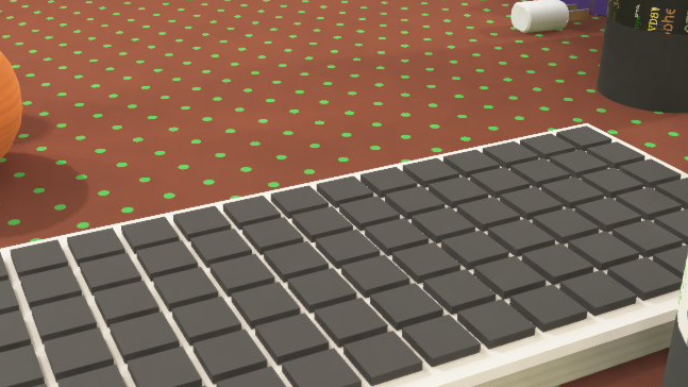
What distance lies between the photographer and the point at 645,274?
0.298m

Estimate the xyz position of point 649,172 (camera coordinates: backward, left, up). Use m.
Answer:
(-0.365, -0.118, 0.008)

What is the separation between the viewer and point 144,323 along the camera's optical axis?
0.268 meters

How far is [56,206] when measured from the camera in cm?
36.8

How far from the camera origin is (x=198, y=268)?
0.972 feet

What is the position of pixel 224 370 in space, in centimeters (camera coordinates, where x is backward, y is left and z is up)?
(-25.0, 3.2, -4.8)

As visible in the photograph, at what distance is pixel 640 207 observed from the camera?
13.34 inches

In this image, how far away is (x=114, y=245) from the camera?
0.308 m

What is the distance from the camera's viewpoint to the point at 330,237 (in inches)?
12.42

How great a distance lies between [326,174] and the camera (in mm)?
398

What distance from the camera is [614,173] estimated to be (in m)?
0.364

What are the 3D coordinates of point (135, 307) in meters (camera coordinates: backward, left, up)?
(-0.276, 0.062, -0.034)
